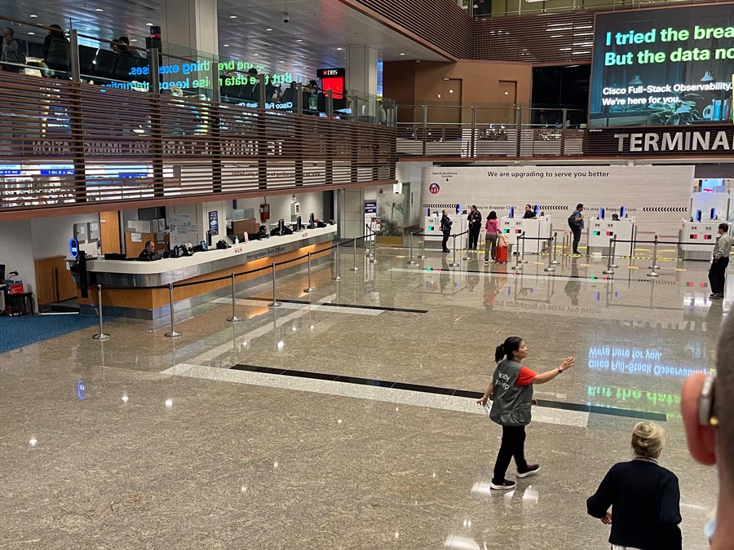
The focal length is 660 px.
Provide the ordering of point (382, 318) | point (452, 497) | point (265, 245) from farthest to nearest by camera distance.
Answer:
point (265, 245) → point (382, 318) → point (452, 497)

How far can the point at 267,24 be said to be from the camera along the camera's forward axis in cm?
1858

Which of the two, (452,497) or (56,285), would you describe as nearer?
(452,497)

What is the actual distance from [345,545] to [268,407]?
299 centimetres

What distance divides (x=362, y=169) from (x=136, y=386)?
1455 cm

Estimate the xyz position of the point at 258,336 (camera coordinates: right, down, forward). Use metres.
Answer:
(-1.82, 1.04, 10.94)

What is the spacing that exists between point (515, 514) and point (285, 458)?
2.19m

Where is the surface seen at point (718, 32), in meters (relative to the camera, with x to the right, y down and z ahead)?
(11.51, -8.00, 22.55)

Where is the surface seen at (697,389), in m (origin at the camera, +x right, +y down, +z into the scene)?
(0.32, 0.11, 0.67)

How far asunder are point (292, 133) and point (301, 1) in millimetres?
3116

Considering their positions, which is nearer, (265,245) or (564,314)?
(564,314)

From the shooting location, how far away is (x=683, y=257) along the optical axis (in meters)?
20.9

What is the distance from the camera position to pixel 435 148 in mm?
24549

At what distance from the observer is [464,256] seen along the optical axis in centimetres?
2087

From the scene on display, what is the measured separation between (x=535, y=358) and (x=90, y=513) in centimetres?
651

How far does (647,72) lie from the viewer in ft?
76.7

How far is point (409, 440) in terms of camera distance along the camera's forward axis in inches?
266

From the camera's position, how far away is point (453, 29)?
85.5ft

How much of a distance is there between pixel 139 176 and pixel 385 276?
7.50 m

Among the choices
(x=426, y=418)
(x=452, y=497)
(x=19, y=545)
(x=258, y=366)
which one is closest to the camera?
(x=19, y=545)

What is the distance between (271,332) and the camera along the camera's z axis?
11207 millimetres

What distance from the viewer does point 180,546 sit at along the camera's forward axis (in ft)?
15.7

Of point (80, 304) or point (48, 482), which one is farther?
point (80, 304)
